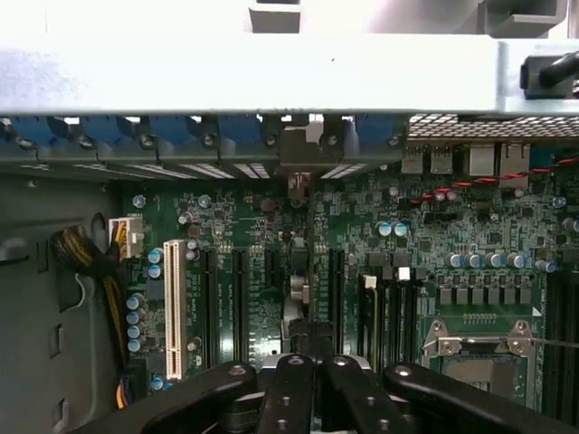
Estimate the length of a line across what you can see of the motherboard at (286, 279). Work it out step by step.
Real size: about 27.2 cm
Edge pixels: (127, 273), (544, 291)
Size in pixels = sqrt((544 - 127)^2 + (291 - 273)^2) = 417 px
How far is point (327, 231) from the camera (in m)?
0.228
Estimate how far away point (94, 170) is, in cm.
14.9
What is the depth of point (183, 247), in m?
0.222
